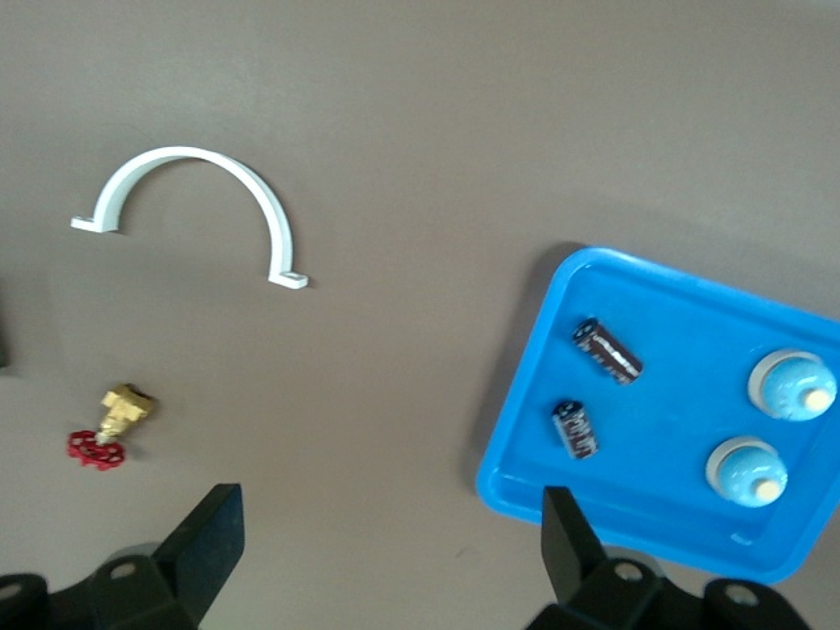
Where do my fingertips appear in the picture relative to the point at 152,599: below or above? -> In the picture, the fingertips are above the point at 152,599.
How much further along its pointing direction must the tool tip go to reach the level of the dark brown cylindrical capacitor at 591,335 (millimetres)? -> 274 millimetres along the approach axis.
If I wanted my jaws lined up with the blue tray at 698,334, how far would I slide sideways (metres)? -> Around 0.260 metres to the right.
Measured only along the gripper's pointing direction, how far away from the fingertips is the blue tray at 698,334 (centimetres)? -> 30.1 centimetres or so.
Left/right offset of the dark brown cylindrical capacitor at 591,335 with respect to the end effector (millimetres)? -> Roughly 153 millimetres to the right for the dark brown cylindrical capacitor at 591,335.
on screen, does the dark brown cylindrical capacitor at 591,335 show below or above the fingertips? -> In the photo, the dark brown cylindrical capacitor at 591,335 is above the fingertips.
